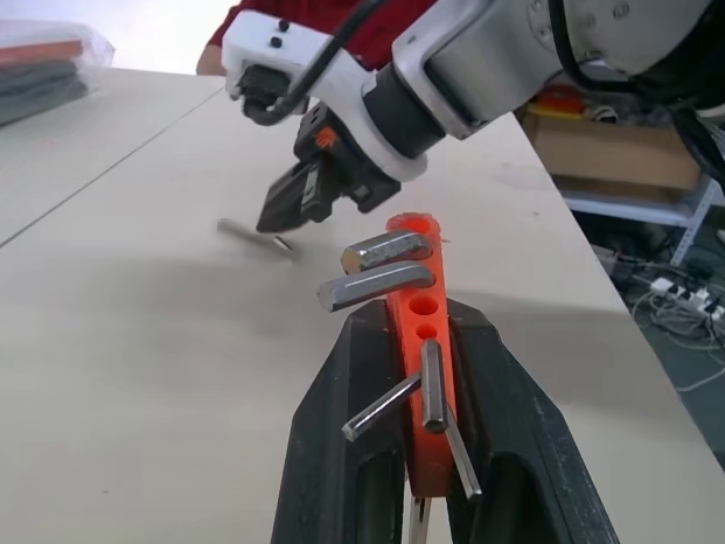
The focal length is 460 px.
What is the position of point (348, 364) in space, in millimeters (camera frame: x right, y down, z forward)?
(-2, 14, 72)

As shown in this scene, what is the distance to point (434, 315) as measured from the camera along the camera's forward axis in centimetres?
7.6

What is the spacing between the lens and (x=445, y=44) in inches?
7.82

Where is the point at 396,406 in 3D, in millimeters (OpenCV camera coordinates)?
(5, 19, 64)

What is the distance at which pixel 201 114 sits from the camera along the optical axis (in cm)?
50.7

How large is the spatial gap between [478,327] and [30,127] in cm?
51.2

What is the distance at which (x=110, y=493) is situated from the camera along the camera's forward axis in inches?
6.22

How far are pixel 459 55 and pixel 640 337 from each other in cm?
17.7

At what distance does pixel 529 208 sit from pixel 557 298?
12.1cm

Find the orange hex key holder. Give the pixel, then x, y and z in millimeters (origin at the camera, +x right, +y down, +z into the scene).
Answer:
[416,344], at (8, 11, 72)

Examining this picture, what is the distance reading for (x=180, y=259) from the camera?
27.6 centimetres

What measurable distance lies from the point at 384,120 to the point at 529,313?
5.19 inches

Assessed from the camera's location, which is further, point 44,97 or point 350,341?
point 44,97

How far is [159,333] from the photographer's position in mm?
223

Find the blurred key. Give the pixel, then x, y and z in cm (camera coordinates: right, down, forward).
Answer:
(245, 232), at (-7.7, -2.6, 30.5)

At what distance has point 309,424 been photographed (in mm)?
63

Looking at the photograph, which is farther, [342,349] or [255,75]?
[255,75]

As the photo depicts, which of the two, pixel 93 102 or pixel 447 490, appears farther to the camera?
pixel 93 102

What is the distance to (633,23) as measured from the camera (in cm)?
17.3
